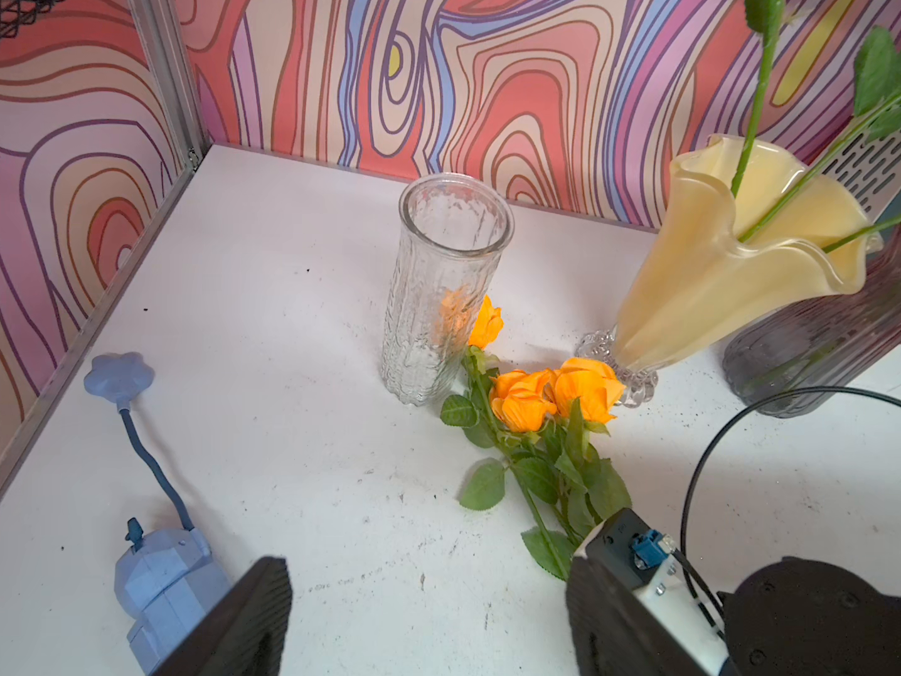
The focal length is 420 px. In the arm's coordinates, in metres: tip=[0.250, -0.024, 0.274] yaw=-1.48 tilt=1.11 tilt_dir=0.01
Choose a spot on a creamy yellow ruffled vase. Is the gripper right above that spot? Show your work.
Creamy yellow ruffled vase: at (709, 282)
Going straight down, the gripper lands at: (364, 646)
Error right in the picture ~ 0.224 m
Error up in the picture ~ 0.199 m
Picture right, in the arm's axes = (cos(yaw), sin(yaw)) = (cos(-1.48), sin(-1.48)) = (0.091, -0.996)
Picture up, in the arm's axes = (-sin(yaw), cos(yaw)) = (0.996, 0.091)
Move = error right * picture right + error up * picture up = 0.224 * (0.091, -0.996) + 0.199 * (0.996, 0.091) = (0.219, -0.205) m
Goal = tip + move = (0.250, -0.024) + (0.219, -0.205) = (0.469, -0.229) m
Distance to move = sqrt(0.219**2 + (-0.205)**2) = 0.300 m
Lined up (within 0.02 m)? 0.300 >= 0.02, so no
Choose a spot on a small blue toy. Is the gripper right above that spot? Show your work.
Small blue toy: at (169, 578)
Going straight down, the gripper lands at: (364, 646)
Error right in the picture ~ -0.127 m
Error up in the picture ~ 0.031 m
Picture right, in the arm's axes = (cos(yaw), sin(yaw)) = (cos(-1.48), sin(-1.48)) = (0.091, -0.996)
Picture up, in the arm's axes = (-sin(yaw), cos(yaw)) = (0.996, 0.091)
Move = error right * picture right + error up * picture up = -0.127 * (0.091, -0.996) + 0.031 * (0.996, 0.091) = (0.019, 0.129) m
Goal = tip + move = (0.250, -0.024) + (0.019, 0.129) = (0.269, 0.105) m
Distance to move = sqrt(0.019**2 + 0.129**2) = 0.130 m
Lined up (within 0.02 m)? 0.130 >= 0.02, so no
